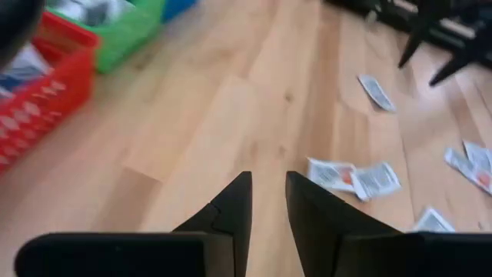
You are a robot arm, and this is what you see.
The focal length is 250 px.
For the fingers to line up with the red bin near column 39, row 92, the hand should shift 0.14 m left.
